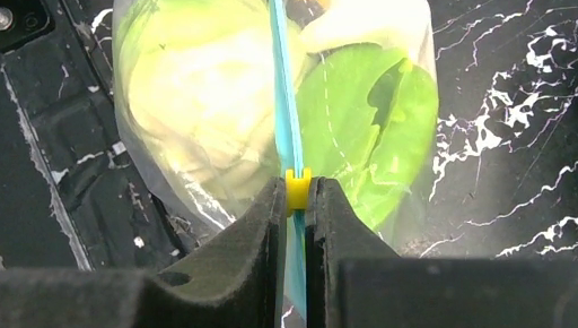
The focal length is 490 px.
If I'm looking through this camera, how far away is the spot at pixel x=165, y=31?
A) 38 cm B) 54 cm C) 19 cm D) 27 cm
C)
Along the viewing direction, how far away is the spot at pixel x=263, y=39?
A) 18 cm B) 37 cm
A)
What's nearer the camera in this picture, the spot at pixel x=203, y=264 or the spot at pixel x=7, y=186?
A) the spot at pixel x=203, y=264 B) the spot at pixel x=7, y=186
A)
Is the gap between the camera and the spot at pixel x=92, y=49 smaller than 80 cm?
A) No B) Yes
B)
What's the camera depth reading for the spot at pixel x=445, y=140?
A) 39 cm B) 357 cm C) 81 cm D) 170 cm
A)
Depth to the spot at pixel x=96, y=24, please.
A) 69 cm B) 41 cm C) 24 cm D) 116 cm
B)
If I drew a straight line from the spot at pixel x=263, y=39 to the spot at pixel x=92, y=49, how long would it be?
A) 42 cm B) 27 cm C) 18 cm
B)
